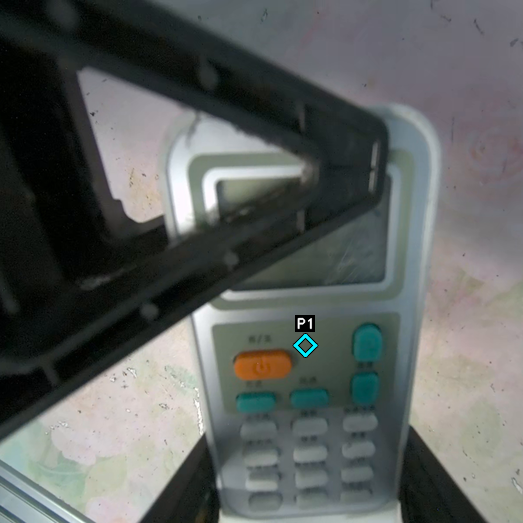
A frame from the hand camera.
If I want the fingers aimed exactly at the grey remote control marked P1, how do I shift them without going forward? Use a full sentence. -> The horizontal and vertical correction to target the grey remote control marked P1 is 0.0 inches to the right and 1.6 inches up.
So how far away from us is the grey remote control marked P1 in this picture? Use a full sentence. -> In this image, the depth of the grey remote control marked P1 is roughly 2.8 inches.
